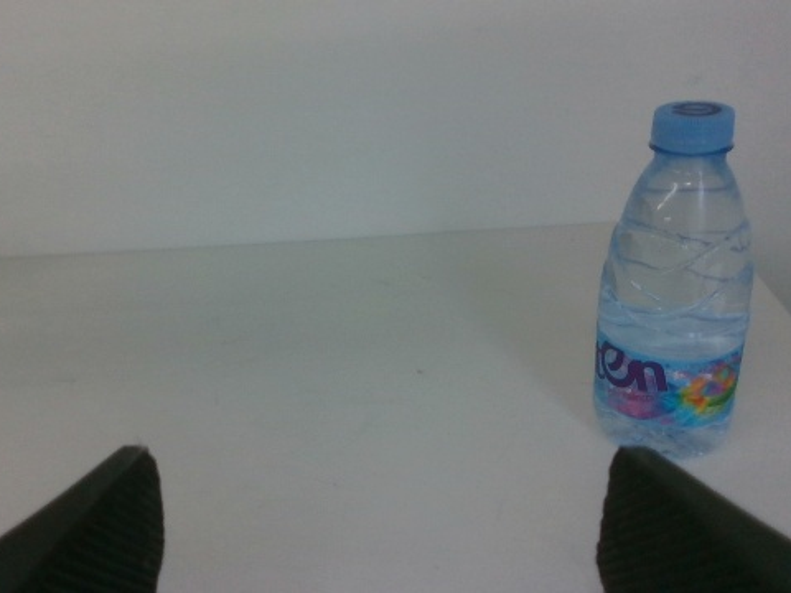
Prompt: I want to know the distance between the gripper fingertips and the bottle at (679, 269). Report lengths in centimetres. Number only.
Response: 24.4

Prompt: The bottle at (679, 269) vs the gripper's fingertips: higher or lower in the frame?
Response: higher

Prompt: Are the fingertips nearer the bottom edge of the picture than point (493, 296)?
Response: yes

